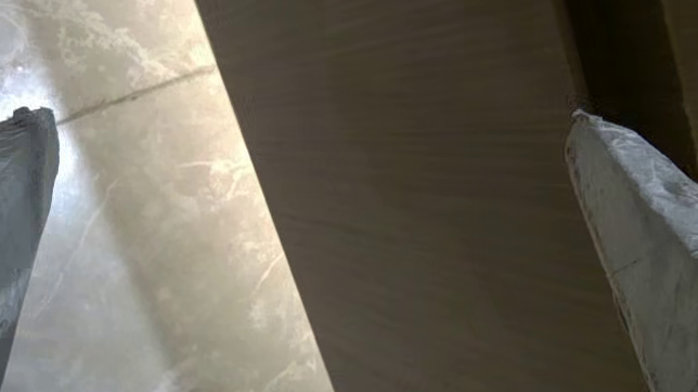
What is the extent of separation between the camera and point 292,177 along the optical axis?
410 mm

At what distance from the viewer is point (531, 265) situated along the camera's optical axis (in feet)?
0.90

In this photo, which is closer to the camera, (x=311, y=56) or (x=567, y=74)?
(x=567, y=74)

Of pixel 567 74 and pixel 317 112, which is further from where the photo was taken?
pixel 317 112

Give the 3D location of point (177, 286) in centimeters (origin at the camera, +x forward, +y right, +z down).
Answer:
(62.8, -15.9, 8.3)

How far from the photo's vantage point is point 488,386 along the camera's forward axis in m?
0.33

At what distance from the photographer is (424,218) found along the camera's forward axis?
1.046 feet

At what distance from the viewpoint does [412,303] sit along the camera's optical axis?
0.36m

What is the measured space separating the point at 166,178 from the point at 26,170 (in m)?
0.53

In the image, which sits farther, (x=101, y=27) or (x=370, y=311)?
(x=101, y=27)

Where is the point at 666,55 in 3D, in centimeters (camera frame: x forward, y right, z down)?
(19.2, 8.2, -3.7)

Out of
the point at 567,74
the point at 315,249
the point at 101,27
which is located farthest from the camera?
the point at 101,27

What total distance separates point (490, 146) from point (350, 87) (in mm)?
85

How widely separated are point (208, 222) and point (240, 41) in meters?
0.28

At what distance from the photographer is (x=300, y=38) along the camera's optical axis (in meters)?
0.34

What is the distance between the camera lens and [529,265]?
27.7 cm

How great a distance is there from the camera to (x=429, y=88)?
27.9cm

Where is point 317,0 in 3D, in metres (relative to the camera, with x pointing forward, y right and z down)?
(0.315, -0.015, -0.089)

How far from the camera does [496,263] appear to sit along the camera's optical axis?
11.47 inches

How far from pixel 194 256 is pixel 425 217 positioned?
365 millimetres

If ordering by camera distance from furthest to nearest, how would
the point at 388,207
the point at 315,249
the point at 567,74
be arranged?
1. the point at 315,249
2. the point at 388,207
3. the point at 567,74

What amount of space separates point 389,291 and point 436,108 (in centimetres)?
12.5
